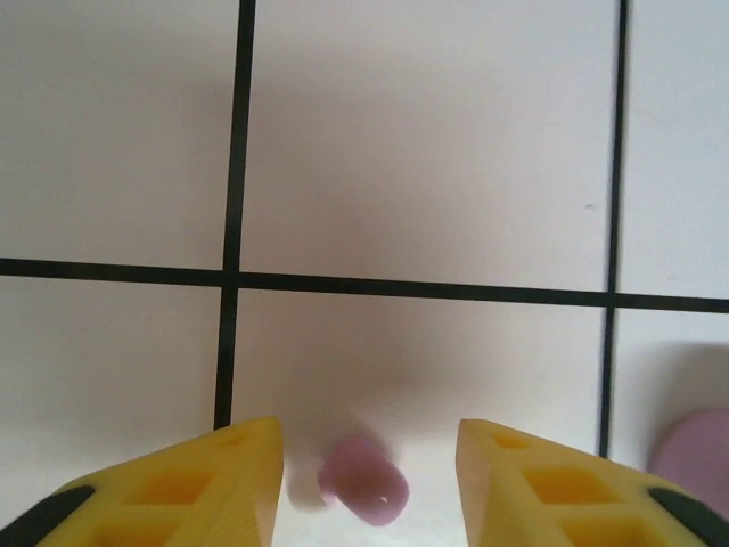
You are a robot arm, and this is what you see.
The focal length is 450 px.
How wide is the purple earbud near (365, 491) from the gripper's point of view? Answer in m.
0.023 meters

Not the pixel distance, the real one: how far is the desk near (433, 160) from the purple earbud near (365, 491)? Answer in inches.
3.3 inches

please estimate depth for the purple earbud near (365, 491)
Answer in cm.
10.6 centimeters

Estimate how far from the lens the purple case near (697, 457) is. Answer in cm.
12.1 centimeters

